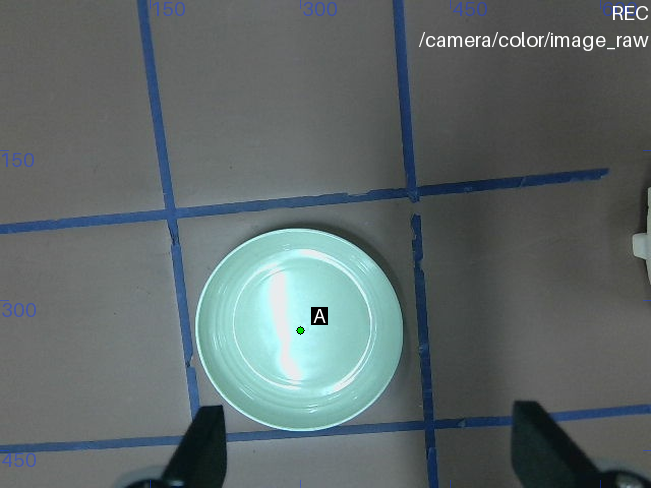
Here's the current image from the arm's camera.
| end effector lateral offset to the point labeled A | 41 mm left |
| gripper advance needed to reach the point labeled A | 318 mm |
